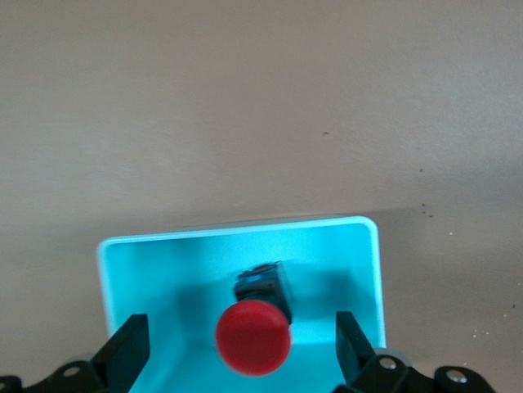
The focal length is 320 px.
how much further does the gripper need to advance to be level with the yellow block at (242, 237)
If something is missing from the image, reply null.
null

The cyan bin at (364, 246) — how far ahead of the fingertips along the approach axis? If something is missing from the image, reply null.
About 0.010 meters.

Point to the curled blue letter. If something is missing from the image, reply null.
null

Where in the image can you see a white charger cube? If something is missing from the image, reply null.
null

